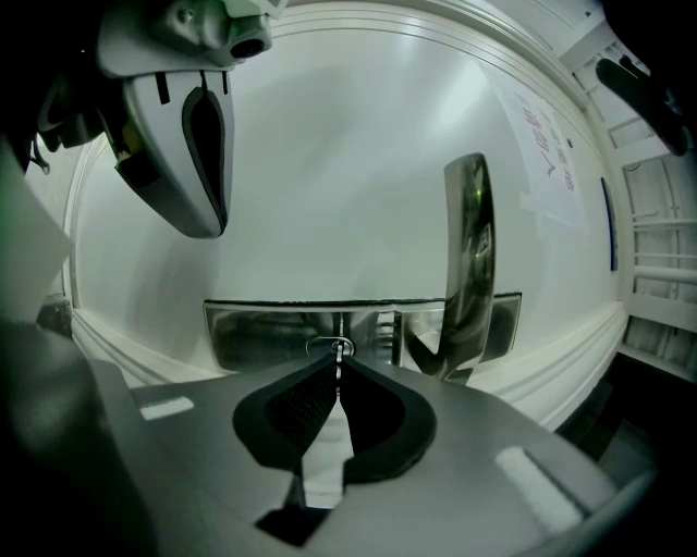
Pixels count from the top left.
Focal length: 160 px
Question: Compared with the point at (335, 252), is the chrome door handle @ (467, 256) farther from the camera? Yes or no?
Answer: No.

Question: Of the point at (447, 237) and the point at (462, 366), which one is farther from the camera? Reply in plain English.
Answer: Depth comparison of the point at (462, 366) and the point at (447, 237): the farther is the point at (447, 237).

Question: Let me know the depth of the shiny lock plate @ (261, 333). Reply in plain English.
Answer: The photo places the shiny lock plate @ (261, 333) at a depth of 5.0 in.

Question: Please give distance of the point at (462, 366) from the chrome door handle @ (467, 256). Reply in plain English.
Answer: The point at (462, 366) and the chrome door handle @ (467, 256) sit about 2.2 in from each other.

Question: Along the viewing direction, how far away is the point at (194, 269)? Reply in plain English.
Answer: The distance from the camera to the point at (194, 269) is 5.2 in.

